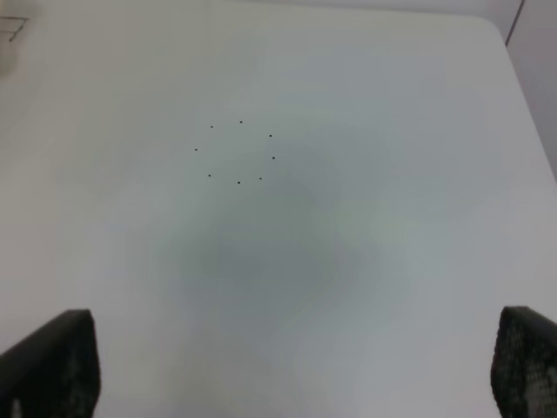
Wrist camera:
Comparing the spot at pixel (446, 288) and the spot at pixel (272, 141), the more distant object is the spot at pixel (272, 141).
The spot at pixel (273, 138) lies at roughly 54 centimetres from the camera.
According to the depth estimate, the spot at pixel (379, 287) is 42 centimetres from the camera.
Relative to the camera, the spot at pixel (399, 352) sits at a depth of 39 centimetres.
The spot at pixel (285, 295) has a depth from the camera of 42 centimetres.
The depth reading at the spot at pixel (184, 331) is 40 centimetres.
